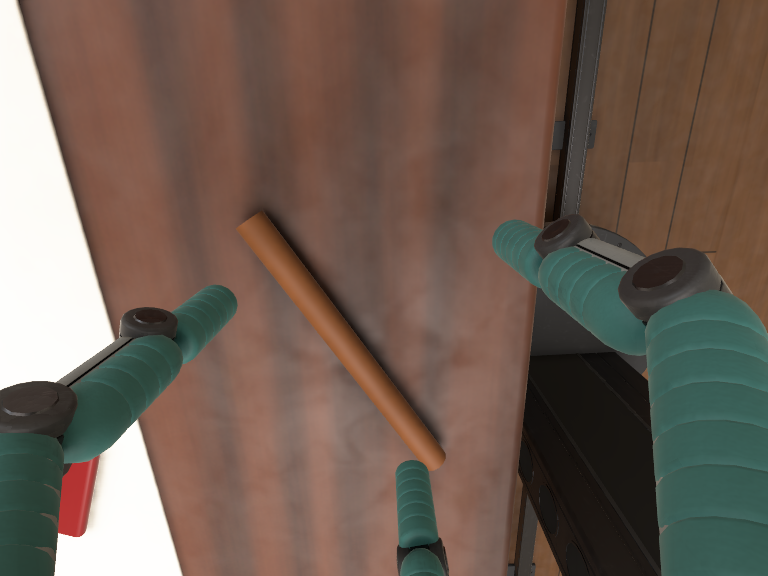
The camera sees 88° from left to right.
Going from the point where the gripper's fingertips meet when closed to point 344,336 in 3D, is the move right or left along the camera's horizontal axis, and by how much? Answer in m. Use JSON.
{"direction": "left", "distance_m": 0.020}

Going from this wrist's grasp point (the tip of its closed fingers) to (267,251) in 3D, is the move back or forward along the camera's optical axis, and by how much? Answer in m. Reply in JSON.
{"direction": "forward", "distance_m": 0.030}

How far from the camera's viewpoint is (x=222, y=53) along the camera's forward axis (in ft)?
0.59

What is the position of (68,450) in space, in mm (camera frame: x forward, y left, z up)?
(82, 65, -33)

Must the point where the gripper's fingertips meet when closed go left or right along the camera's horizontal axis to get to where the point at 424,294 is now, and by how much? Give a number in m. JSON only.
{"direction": "right", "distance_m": 0.024}

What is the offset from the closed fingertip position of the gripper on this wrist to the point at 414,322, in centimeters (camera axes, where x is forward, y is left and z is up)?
(6.1, -1.9, 0.6)

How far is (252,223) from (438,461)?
0.17m

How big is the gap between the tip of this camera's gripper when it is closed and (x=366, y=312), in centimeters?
6.0

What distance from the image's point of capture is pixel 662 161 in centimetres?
92.2

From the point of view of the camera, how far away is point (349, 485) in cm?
26.6

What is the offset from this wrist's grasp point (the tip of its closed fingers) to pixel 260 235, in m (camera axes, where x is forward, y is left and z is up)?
(0.028, 0.058, 0.051)

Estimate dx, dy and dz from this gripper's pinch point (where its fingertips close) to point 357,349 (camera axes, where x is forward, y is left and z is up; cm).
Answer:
(5.1, 1.3, -0.8)

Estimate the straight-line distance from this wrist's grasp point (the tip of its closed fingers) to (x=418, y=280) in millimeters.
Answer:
64

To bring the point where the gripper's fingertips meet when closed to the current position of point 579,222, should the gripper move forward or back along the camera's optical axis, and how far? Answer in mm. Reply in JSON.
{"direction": "back", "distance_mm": 59}

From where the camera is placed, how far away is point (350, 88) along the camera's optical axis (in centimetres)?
18.6

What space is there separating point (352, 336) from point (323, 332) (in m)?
0.02

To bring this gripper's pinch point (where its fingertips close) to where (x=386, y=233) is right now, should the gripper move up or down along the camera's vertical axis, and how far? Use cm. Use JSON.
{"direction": "up", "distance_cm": 5.4}

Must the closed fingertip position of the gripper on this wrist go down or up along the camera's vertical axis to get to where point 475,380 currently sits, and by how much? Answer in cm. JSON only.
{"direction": "down", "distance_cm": 3.0}

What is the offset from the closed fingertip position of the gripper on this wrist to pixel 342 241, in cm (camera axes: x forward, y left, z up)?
(4.5, 2.0, 5.0)
